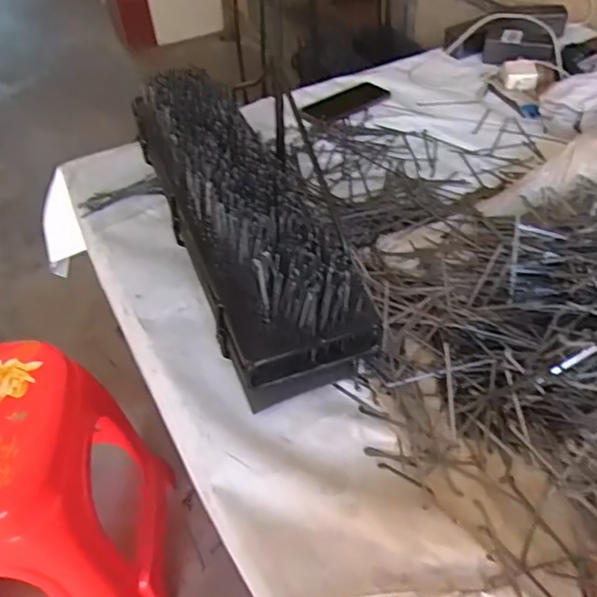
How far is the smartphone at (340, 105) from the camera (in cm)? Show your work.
Edge pixels: (307, 120), (383, 88)
Actual size across the view ≈ 14.7 cm
Size in pixels = √((383 − 307)² + (120 − 88)²) = 82 px
Focal length ≈ 590 px
Distance = focal length × actual size ÷ size in pixels = 590 × 14.7 ÷ 82 = 105.8 cm
